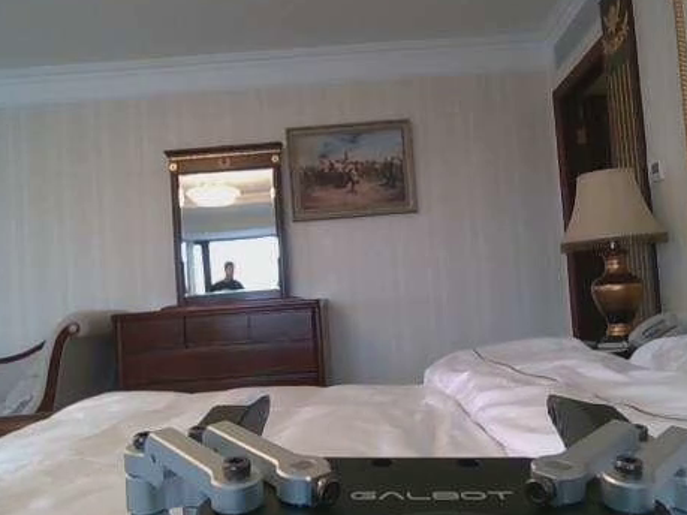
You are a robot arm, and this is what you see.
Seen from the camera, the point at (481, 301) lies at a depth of 368 cm.
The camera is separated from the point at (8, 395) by 334 cm.
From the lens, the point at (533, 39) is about 373 cm away.
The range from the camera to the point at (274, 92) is 383 cm.
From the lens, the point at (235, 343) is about 327 cm away.
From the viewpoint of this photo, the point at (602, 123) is 342 cm away.
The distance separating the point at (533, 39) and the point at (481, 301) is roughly 173 cm.
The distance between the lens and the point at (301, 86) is 383 cm.
